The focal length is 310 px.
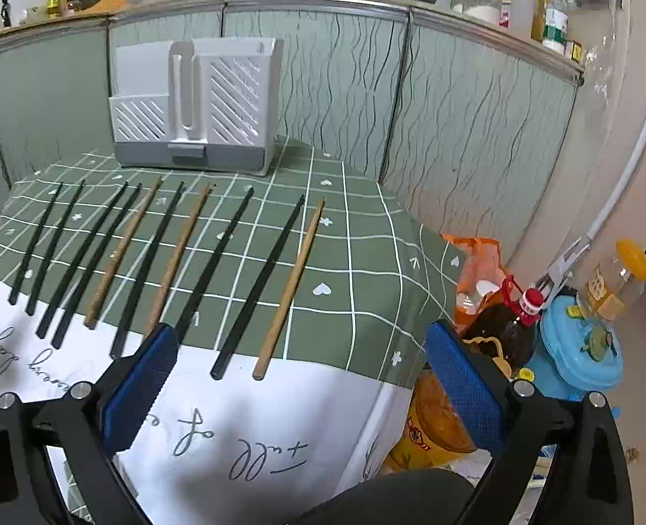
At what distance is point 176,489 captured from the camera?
0.12 meters

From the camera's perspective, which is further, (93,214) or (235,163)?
(235,163)

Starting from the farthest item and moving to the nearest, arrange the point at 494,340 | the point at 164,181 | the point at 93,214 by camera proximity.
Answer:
the point at 494,340, the point at 164,181, the point at 93,214

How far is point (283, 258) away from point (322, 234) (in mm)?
56

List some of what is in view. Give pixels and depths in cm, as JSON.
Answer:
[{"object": "wooden chopstick", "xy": [290, 287], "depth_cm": 25.0}, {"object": "white utensil holder", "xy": [195, 109], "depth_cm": 33.2}, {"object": "chopsticks", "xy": [174, 262], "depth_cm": 24.5}]

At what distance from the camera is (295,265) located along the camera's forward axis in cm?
27.1

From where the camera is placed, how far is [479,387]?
0.08m

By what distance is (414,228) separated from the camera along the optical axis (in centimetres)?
34.3

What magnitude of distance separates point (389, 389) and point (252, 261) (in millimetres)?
168

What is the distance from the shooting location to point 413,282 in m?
0.29

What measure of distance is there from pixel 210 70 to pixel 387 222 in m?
0.28

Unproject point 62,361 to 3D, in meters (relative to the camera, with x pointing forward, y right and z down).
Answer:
(0.154, -0.184, 0.077)

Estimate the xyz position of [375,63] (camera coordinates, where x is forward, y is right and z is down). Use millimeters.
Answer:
(570, 124, -432)

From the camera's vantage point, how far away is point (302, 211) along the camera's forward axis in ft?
1.12

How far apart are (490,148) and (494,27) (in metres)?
0.29

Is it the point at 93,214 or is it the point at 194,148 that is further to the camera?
the point at 194,148

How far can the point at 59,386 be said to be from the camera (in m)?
0.14

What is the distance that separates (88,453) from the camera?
4.2 centimetres
